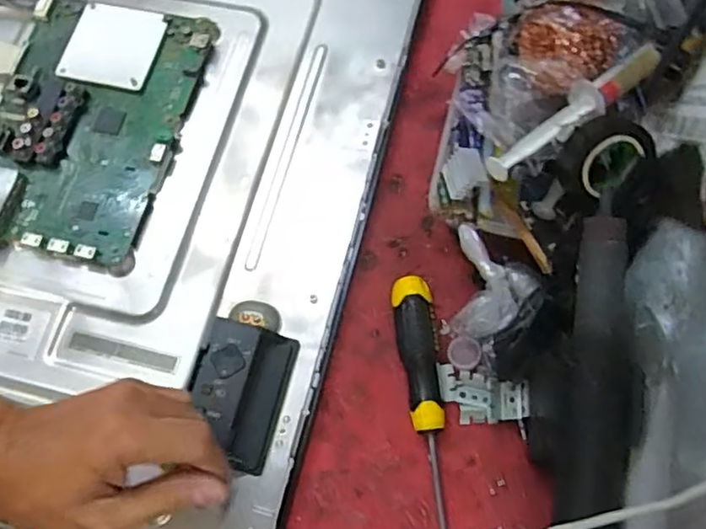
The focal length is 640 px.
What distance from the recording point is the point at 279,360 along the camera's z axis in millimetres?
430

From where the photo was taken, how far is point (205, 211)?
0.481m

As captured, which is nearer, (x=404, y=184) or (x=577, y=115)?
(x=577, y=115)

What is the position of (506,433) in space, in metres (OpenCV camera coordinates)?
(0.102, 0.112, 0.422)

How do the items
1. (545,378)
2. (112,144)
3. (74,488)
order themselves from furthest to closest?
(112,144) > (545,378) > (74,488)

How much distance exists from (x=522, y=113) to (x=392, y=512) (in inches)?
10.95

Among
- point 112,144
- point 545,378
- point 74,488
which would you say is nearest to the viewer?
point 74,488

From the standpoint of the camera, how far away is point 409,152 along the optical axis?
502 millimetres

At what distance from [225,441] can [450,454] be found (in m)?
0.148

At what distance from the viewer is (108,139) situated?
497 millimetres

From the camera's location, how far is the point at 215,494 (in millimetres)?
319

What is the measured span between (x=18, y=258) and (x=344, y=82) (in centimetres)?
28.3

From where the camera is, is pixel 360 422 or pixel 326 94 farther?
pixel 326 94

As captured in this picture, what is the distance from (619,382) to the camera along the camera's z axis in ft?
1.168

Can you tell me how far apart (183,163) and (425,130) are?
19.3 cm

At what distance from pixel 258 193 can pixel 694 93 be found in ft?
0.976

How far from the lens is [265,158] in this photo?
19.51 inches

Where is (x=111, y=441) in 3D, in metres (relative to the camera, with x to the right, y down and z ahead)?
(-0.111, 0.081, 0.292)

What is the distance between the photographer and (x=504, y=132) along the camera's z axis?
0.435m

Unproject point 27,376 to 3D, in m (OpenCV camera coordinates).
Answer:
(-0.221, 0.077, 0.433)

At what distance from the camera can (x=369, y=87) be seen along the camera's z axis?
0.509m

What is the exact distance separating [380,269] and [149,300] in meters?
0.169

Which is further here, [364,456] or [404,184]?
[404,184]
